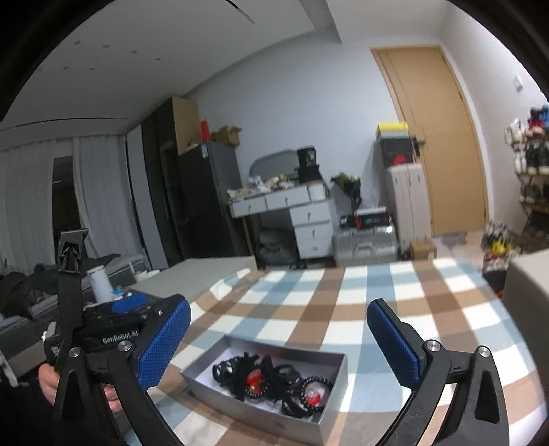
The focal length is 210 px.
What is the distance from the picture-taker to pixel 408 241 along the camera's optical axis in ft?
4.71

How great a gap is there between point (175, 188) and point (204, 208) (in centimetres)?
63.1

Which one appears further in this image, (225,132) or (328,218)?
(225,132)

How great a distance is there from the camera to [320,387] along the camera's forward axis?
0.21 m

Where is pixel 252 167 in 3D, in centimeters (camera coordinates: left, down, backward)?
(31.0, -78.9, -227.3)

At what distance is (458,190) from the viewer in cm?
153.8

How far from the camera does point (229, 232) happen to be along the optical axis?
6.847 ft

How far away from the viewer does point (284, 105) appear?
200.5 centimetres

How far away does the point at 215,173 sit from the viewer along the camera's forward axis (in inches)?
79.18

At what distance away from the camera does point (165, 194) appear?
2439 mm

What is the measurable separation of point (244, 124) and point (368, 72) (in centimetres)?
154.5

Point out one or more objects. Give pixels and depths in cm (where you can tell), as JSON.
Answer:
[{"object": "grey box", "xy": [329, 424]}, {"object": "jewelry", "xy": [274, 381], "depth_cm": 20.7}, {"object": "checked table", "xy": [396, 306]}]

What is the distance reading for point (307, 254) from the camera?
1875 millimetres

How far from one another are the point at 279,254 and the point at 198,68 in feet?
8.01

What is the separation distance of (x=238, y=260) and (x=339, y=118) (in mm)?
1840

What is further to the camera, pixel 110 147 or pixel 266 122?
pixel 110 147

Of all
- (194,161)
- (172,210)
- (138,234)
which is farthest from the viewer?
(138,234)

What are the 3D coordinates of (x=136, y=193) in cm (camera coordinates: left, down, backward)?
(219.7, -68.1, -263.7)
